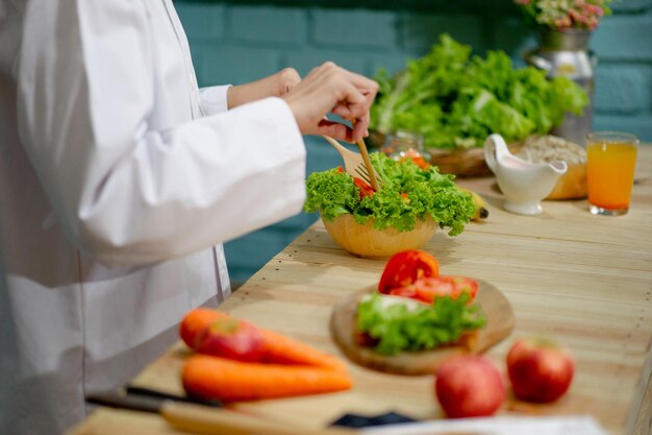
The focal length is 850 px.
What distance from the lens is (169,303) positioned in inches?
56.8

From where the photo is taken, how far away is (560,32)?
2305 mm

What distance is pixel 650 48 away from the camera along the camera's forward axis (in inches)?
100.0

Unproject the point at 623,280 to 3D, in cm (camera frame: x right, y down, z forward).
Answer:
(51, 11, 145)

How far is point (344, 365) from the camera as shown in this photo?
1059 mm

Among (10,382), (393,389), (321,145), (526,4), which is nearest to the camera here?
(393,389)

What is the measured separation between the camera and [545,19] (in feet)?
7.54

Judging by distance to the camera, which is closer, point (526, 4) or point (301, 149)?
point (301, 149)

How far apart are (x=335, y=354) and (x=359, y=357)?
6 centimetres

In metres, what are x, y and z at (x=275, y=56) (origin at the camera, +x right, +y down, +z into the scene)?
(-0.17, -0.54, 2.87)

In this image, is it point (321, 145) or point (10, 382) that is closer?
point (10, 382)

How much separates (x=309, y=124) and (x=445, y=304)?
0.38 meters

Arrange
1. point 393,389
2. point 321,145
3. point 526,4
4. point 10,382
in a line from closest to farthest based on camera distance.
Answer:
1. point 393,389
2. point 10,382
3. point 526,4
4. point 321,145

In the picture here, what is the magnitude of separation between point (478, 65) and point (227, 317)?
1.50 m

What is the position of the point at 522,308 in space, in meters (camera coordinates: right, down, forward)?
(0.30, 0.14, 1.31)

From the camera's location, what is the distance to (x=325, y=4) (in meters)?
2.78

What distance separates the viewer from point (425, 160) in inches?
79.8

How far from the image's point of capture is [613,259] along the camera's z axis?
5.13ft

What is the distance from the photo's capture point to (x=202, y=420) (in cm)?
90

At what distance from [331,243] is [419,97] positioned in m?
0.83

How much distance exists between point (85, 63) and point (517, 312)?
717 mm

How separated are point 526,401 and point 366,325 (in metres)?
0.22

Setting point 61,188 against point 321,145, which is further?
point 321,145
